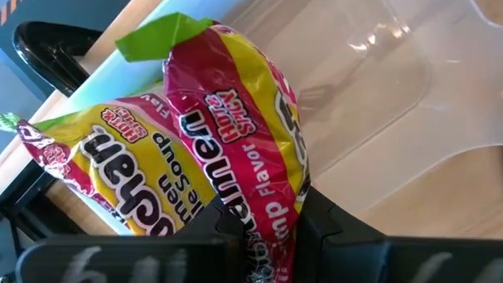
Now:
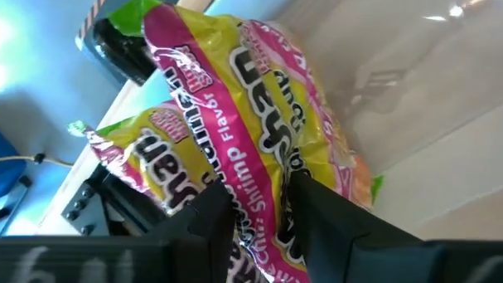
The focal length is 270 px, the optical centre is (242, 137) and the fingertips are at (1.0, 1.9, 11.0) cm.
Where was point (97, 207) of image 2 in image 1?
[4, 235]
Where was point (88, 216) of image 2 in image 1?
out of view
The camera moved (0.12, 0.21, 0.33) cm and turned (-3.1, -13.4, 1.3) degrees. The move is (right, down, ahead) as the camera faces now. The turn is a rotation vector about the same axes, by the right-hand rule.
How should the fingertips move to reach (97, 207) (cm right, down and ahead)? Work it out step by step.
Match in image 1: (4, 235)
Lens distortion: small
Without the rotation = (4, 235) rotated by (3.1, 13.4, -1.3) degrees = (103, 209)
Disparity in x = 103 - 97 = 6 px, too small to triangulate
Depth by eye ~ 23.8 cm
Right of the camera ~ -12.9 cm
Down from the camera ~ 6.3 cm
From the fingertips = (right, down, depth) - fingertips = (-12.9, 6.3, 23.8) - (1.0, 1.9, 11.0) = (-13.9, 4.4, 12.8) cm
Would closing now pinch that exact spot? no
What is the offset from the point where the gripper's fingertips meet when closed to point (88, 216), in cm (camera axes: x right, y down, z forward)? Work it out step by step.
Match in image 1: out of view, so can't triangulate
Depth by eye ~ 24.6 cm
Right of the camera ~ -14.2 cm
Down from the camera ~ 7.2 cm
From the fingertips = (right, down, depth) - fingertips = (-14.2, 7.2, 24.6) - (1.0, 1.9, 11.0) = (-15.2, 5.3, 13.6) cm
Would closing now pinch that exact spot? no
